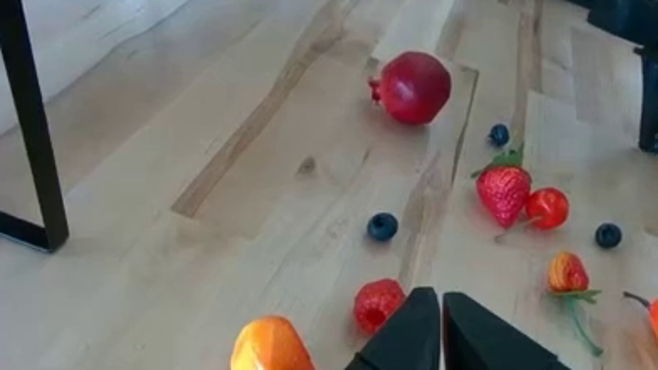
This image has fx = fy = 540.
What distance is there between the point at x=655, y=190 and the point at x=295, y=340?
(a) 32cm
(b) 16cm

a

Is the point at x=92, y=74 nearer than 26cm to the camera or not?
(a) No
(b) Yes

a

Which object has the greater depth, the point at x=400, y=342 or the point at x=655, y=190?
(a) the point at x=400, y=342
(b) the point at x=655, y=190

b

